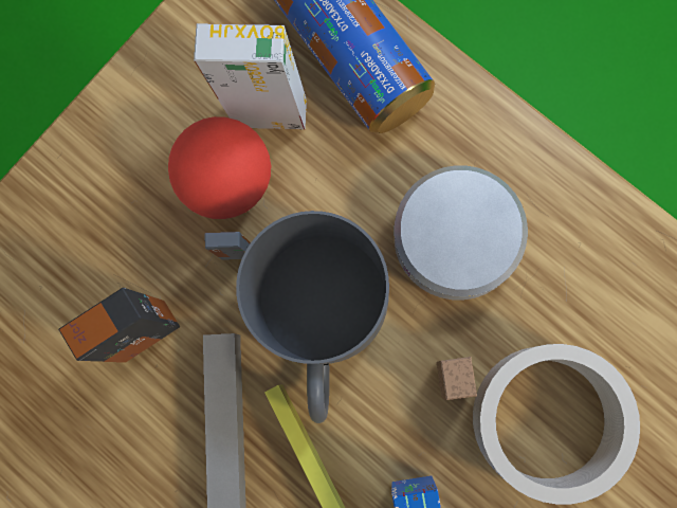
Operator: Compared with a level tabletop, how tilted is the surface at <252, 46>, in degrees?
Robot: 0°
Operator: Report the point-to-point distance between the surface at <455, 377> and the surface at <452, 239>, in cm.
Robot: 8.8 cm
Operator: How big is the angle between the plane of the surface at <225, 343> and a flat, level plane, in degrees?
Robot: 0°
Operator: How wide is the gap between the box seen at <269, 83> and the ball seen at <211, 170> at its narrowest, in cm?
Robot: 0.4 cm
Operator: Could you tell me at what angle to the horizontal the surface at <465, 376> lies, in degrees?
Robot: 0°
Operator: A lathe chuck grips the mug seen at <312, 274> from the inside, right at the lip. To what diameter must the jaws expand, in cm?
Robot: 8.5 cm
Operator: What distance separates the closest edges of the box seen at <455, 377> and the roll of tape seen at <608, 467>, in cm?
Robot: 0.4 cm
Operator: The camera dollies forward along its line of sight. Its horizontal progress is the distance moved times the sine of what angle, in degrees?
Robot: 9°
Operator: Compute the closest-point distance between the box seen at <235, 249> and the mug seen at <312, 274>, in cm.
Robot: 1.1 cm
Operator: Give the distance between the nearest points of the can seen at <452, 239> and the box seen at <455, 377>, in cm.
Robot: 3.8 cm
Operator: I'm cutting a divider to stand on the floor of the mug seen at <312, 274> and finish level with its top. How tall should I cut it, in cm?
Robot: 8.1 cm
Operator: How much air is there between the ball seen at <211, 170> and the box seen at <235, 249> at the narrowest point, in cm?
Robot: 1.3 cm
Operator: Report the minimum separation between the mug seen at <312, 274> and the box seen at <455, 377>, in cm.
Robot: 4.2 cm
